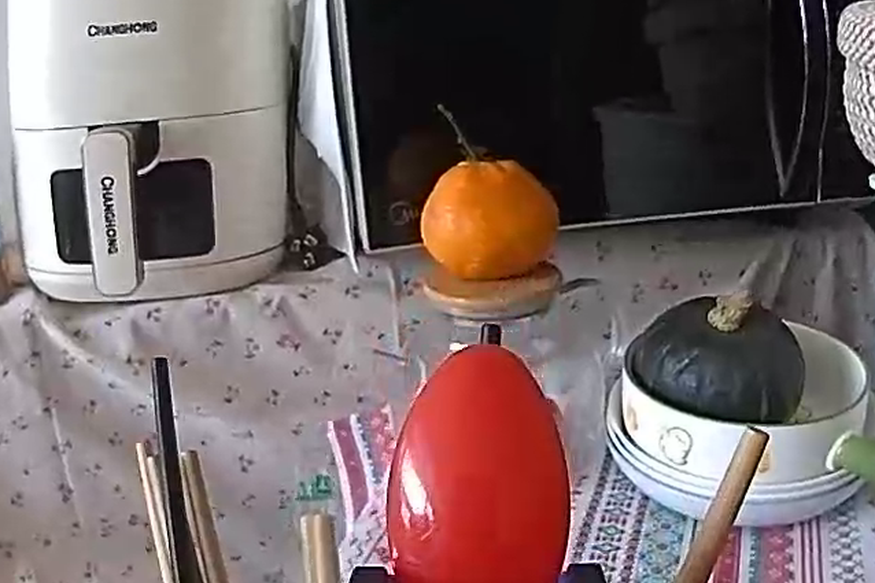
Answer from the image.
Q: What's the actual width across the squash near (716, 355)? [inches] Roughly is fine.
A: 4
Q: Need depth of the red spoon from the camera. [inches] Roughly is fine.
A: 5
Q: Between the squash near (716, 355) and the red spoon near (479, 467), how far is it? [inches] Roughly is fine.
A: 14
